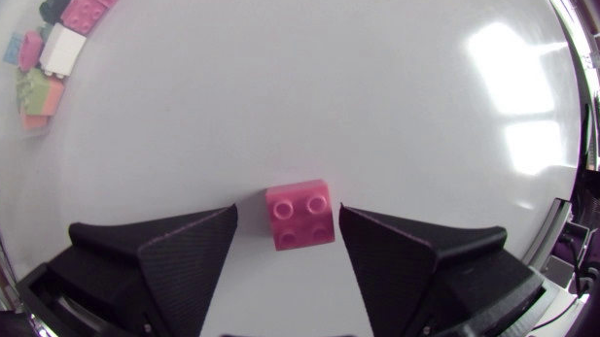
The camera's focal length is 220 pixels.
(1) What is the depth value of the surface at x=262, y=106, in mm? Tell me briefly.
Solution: The surface at x=262, y=106 lies at roughly 117 millimeters from the camera.
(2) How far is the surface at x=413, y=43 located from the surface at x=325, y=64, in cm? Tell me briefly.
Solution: As the crow flies, the surface at x=413, y=43 to the surface at x=325, y=64 is 6.7 centimeters.
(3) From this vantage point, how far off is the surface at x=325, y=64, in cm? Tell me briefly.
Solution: Measured from the camera, the surface at x=325, y=64 is 11.6 centimeters away.
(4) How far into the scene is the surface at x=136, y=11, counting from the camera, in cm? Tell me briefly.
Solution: Looking through the camera, the surface at x=136, y=11 is about 10.1 centimeters away.
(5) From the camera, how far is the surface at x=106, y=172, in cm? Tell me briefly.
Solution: The surface at x=106, y=172 has a depth from the camera of 11.6 centimeters.
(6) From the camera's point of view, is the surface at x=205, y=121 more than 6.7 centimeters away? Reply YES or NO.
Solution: YES.
